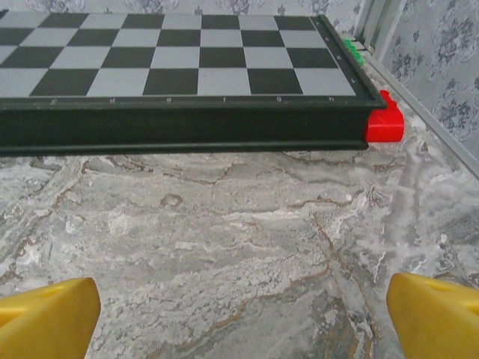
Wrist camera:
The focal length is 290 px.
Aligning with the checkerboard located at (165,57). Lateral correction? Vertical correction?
65 mm to the left, 60 mm up
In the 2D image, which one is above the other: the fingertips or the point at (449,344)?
the fingertips
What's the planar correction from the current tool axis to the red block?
118 mm to the right, 9 mm up
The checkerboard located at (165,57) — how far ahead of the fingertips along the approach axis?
202 mm
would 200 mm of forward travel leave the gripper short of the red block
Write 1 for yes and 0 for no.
0
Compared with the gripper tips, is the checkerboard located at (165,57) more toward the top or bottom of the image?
top
